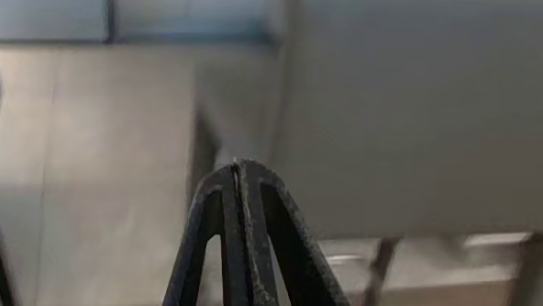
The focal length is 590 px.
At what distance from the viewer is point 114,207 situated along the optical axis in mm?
1549

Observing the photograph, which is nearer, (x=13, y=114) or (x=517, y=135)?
(x=517, y=135)

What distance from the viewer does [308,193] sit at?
1.864 ft

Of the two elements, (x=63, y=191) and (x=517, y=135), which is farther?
(x=63, y=191)

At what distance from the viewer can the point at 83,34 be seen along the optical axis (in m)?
2.63

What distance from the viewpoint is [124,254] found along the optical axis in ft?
4.53

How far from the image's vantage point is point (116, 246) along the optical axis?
140.5cm

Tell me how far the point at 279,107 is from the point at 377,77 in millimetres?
87

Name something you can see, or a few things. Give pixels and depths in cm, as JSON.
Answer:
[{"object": "grey stool", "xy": [463, 91], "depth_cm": 55.8}]

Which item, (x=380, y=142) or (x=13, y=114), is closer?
(x=380, y=142)

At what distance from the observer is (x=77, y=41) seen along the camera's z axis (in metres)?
2.65

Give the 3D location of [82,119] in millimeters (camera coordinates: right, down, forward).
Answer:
(-653, -115, 1985)

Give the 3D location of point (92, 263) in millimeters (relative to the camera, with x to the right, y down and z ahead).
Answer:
(-423, 258, 1338)

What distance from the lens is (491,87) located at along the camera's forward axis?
56.4cm

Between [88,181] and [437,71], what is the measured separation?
51.14 inches

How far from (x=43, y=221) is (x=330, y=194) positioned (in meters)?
1.09

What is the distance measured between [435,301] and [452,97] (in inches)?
36.26

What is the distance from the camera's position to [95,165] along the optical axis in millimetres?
1722
